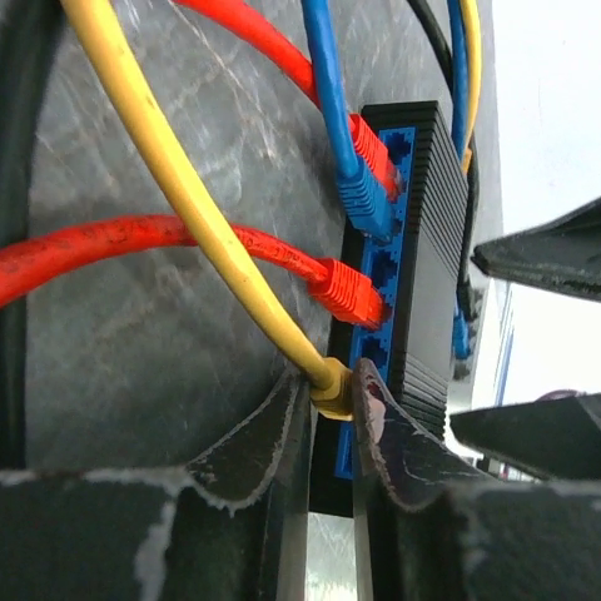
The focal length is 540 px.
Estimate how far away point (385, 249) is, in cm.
17.9
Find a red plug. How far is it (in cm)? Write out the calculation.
Pixel: (348, 294)
Opposite edges: (335, 316), (360, 273)
Size in the image = √((360 - 335)² + (316 - 273)²) = 50 px
Real size ≈ 1.4 cm
Depth = focal length · real size / size in the image = 540 · 1.4 / 50 = 15.1 cm
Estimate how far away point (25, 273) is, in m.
0.069
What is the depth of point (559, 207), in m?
0.599
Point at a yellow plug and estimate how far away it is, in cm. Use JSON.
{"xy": [333, 401], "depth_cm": 13.8}
